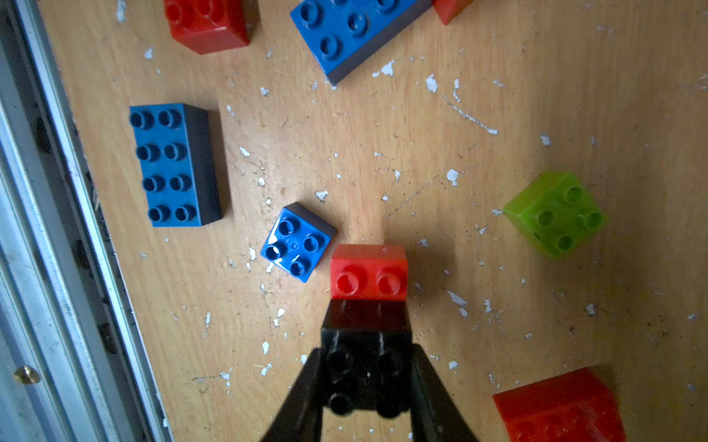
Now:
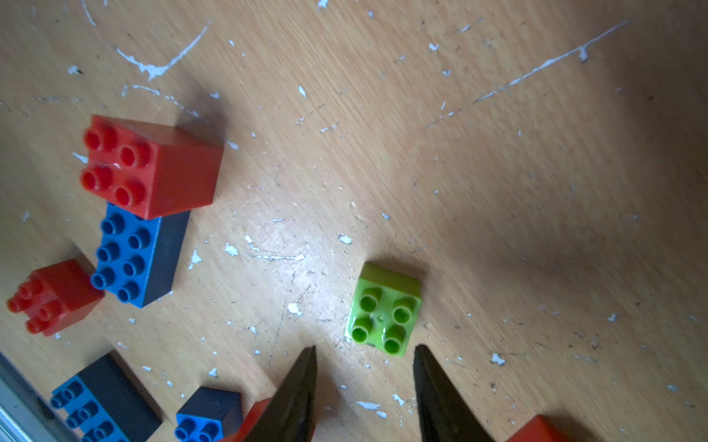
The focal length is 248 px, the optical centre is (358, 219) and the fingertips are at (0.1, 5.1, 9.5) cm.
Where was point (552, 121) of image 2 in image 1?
out of view
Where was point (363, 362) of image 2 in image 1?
[480, 258]
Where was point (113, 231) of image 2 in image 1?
out of view
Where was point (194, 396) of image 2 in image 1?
[289, 207]
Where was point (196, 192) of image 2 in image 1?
out of view
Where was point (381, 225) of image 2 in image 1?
[584, 146]
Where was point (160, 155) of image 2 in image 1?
out of view
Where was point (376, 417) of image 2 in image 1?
[456, 312]
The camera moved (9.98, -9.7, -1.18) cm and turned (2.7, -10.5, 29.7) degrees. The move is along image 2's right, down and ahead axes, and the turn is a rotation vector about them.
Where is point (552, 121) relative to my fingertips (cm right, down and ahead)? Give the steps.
In image 1: out of view, so can't triangulate
Depth by eye ≈ 10.8 cm
Right of the camera ≈ 8.5 cm
Down from the camera ≈ -4.0 cm
From the fingertips = (right, down, depth) - fingertips = (8.5, -4.0, 10.8) - (0.1, 5.1, 9.5) = (8.4, -9.1, 1.3) cm
Would the fingertips close on that exact spot? no
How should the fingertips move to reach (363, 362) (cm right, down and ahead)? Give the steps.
In image 1: (480, 258)
Lens distortion: small
Without the rotation = (480, 258) rotated by (-2.7, 10.5, -29.7) degrees = (548, 188)
Parallax in x = 548 - 363 = 185 px
Pixels from centre = 548 - 358 = 190 px
Depth = (focal length * move right - pixels from centre * move ahead) / parallax = (248 * 9.98 - 190 * (-1.18)) / 185 = (2475.04 - (-224.2)) / 185 = 2699.24 / 185 = 14.6 cm
Right of the camera ≈ 0.3 cm
Down from the camera ≈ 7.9 cm
From the fingertips = (right, down, depth) - fingertips = (0.3, 7.9, 14.6) - (0.1, 5.1, 9.5) = (0.2, 2.8, 5.1) cm
Would the fingertips close on that exact spot? no
